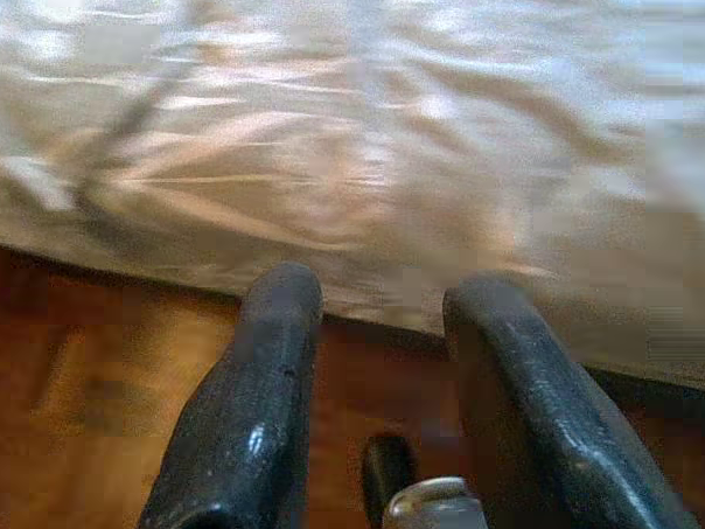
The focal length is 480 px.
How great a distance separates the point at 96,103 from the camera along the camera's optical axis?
1.092 ft

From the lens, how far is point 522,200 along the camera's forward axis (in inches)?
12.04

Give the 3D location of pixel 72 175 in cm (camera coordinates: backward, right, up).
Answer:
(-33.9, -20.6, 6.5)

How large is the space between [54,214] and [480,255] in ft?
1.034

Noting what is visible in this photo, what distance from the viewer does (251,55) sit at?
1.092 ft

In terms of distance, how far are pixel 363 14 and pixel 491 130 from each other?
0.127 metres

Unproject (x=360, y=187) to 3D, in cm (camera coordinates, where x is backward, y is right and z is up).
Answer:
(-31.5, 0.4, 5.2)

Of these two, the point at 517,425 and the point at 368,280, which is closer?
the point at 517,425

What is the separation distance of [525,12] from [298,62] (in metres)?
0.165

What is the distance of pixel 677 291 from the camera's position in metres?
0.301

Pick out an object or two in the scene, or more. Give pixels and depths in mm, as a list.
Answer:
- wooden floor (78, 385): 832 mm

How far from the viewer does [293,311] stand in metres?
0.079

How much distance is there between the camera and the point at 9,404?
83.5cm

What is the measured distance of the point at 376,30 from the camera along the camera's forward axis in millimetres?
333

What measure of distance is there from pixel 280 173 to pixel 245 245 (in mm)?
64

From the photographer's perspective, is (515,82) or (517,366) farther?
(515,82)

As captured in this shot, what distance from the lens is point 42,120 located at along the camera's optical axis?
1.101 ft

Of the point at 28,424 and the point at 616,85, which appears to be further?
the point at 28,424
